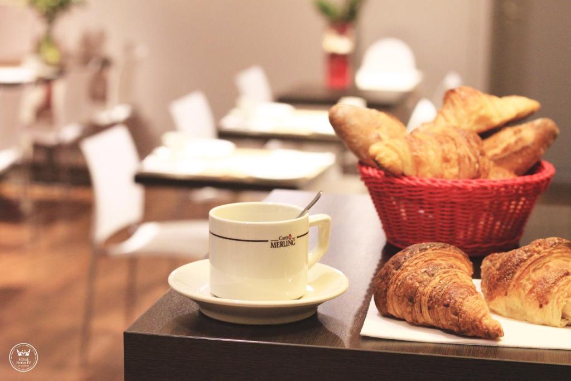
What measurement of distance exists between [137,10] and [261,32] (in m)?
0.94

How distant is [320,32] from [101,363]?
11.3 feet

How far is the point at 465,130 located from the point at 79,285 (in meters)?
2.74

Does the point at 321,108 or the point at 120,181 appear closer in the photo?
the point at 120,181

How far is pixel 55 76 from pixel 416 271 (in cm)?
480

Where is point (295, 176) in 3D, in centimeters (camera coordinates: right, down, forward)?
(3, -4, 247)

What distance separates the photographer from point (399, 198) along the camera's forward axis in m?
1.06

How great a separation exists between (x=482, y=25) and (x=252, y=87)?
1.77m

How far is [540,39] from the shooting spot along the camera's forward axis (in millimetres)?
5445

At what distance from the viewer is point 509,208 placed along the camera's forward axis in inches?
41.4

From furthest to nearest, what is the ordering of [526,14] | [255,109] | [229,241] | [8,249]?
[526,14] > [8,249] > [255,109] > [229,241]

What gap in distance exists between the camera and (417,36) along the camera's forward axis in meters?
5.39

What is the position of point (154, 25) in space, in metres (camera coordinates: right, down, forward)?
(-0.97, -1.22, 5.72)

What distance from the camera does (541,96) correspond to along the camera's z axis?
550 centimetres

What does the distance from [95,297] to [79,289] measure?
0.53ft

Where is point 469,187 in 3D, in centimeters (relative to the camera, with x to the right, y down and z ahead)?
(24, 0, 102)

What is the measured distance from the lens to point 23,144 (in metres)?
5.52

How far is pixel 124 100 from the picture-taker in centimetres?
544

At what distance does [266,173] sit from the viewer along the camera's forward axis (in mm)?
2502

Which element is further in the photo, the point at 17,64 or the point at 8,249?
the point at 17,64

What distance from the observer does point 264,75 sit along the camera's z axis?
18.2 feet

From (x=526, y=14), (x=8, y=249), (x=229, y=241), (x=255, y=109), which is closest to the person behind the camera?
(x=229, y=241)

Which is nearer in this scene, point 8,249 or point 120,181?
point 120,181
